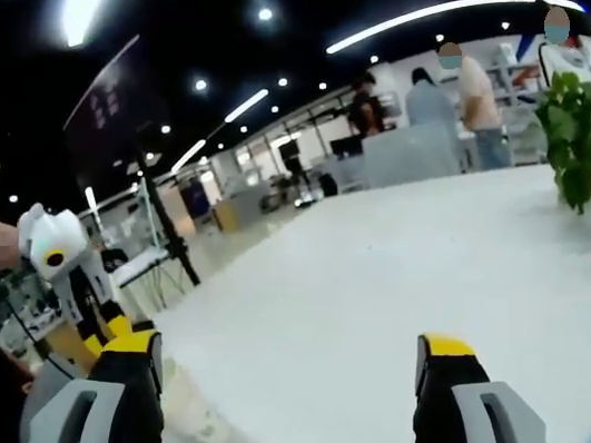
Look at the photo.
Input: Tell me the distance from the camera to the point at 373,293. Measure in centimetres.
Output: It's 38.4 centimeters away.
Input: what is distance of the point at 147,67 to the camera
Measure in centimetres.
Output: It's roughly 49.7 centimeters from the lens.
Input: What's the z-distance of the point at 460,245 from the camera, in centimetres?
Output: It's 39.6 centimeters away.
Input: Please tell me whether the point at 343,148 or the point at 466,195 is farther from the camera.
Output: It's the point at 343,148.
